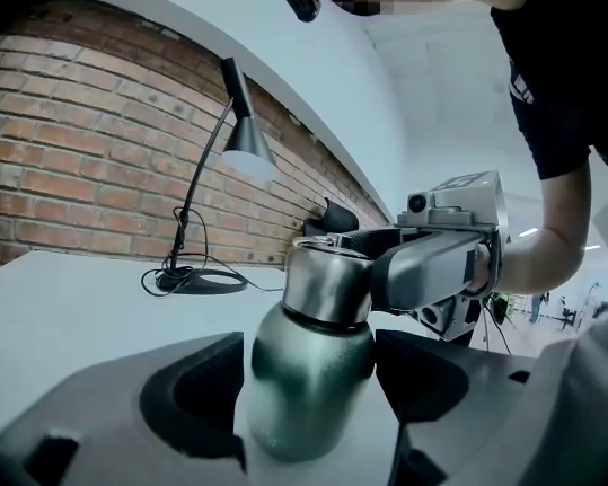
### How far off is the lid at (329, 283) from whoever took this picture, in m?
0.085 m

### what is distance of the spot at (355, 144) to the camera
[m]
0.916 m

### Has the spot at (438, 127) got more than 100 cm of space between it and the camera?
yep

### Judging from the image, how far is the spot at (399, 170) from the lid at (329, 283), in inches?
95.3 in

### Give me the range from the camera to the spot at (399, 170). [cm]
193.8 cm

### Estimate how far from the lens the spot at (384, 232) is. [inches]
6.1 in

